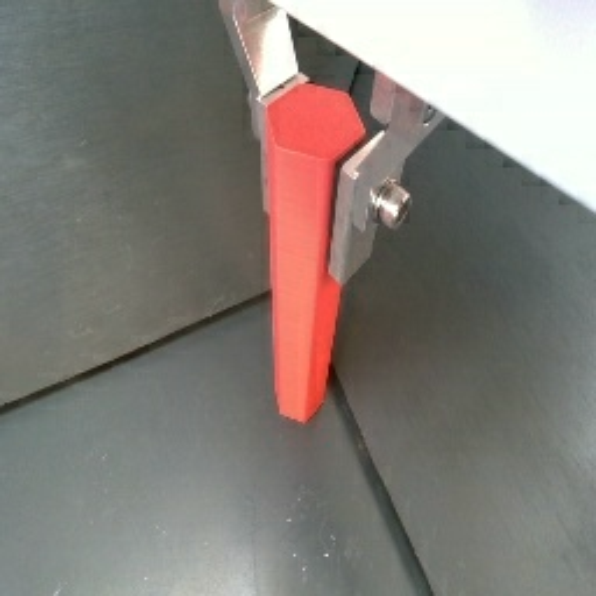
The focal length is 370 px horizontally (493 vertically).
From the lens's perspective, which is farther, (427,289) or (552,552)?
(427,289)

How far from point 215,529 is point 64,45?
22.1cm

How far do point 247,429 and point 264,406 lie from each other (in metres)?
0.015

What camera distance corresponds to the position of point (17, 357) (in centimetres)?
21.7

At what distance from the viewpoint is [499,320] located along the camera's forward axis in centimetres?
18.0

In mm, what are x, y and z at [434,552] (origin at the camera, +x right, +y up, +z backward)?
(72, -95, -182)

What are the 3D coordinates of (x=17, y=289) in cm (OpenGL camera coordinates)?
(-16.1, 0.5, -21.2)

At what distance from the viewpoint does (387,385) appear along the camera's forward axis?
0.690 ft

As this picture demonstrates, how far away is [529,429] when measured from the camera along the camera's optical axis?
0.166 meters

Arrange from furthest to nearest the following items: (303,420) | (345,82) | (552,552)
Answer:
(345,82) > (303,420) > (552,552)

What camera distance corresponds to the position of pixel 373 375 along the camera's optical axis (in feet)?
0.711

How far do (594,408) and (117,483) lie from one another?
23.9cm

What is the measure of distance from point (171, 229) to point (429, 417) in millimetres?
177

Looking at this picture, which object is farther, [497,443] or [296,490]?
[296,490]

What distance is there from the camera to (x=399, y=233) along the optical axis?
0.726 ft

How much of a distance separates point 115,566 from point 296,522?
0.097m

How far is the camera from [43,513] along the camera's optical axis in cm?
20.0

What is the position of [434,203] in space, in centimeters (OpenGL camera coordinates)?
(8.3, 4.2, -21.0)

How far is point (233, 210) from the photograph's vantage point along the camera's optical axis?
0.247 m

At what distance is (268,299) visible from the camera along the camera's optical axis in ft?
0.883

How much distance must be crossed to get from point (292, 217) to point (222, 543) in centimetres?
14.2

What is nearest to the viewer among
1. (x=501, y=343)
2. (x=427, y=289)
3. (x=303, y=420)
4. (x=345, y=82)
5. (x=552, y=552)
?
(x=552, y=552)

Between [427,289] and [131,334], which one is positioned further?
[131,334]
